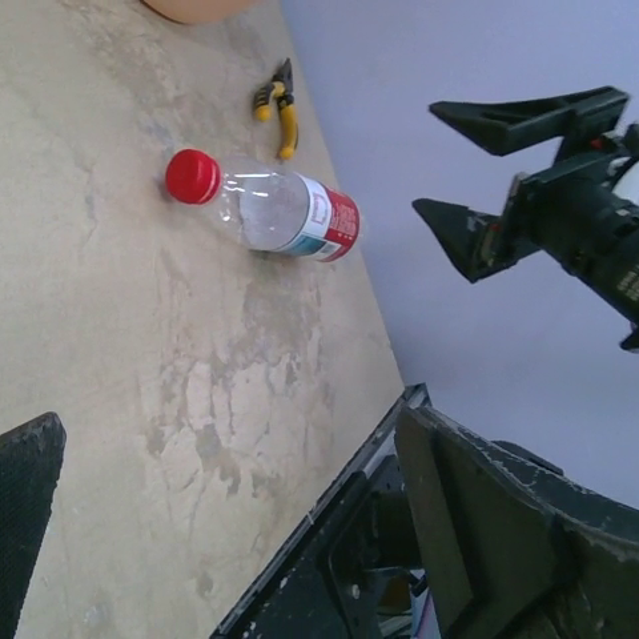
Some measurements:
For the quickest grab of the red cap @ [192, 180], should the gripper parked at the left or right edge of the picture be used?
Left
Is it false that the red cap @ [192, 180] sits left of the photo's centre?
No
